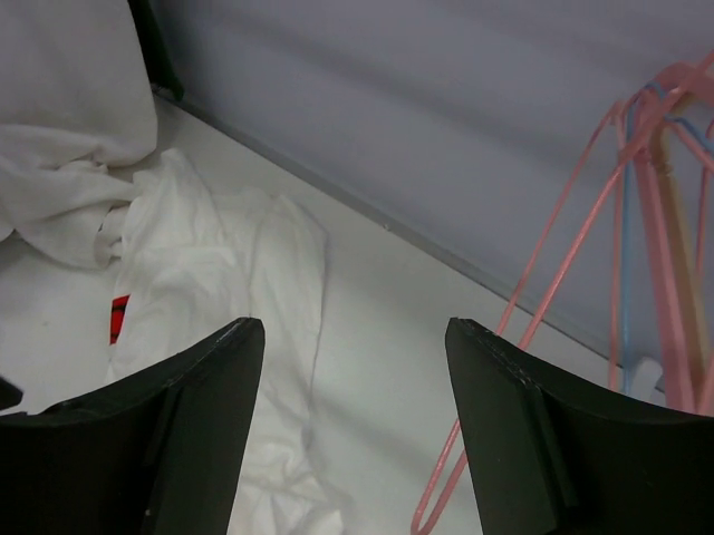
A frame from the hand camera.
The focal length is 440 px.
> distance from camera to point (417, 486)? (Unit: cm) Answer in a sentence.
Looking through the camera, point (417, 486) is about 53.0 cm away.
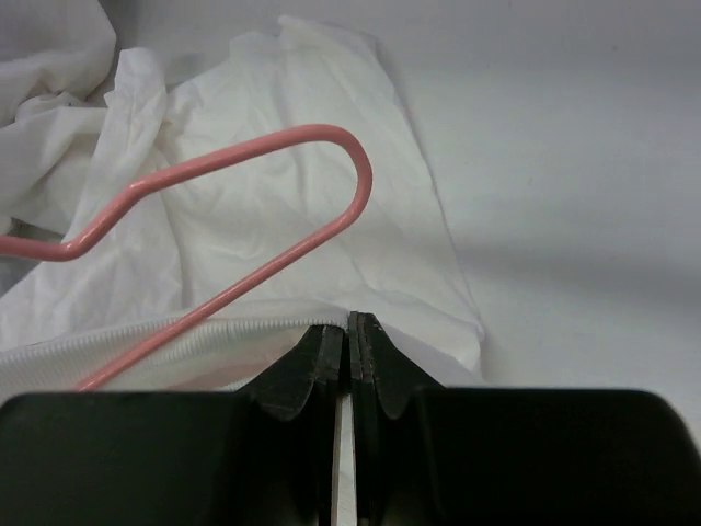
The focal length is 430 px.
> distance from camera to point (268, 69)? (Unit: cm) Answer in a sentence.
Looking through the camera, point (268, 69) is about 45.8 cm away.
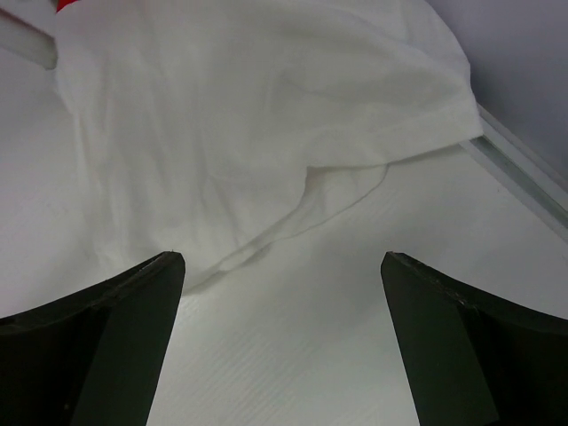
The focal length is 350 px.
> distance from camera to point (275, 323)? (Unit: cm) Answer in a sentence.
Looking through the camera, point (275, 323) is about 26.7 cm away.
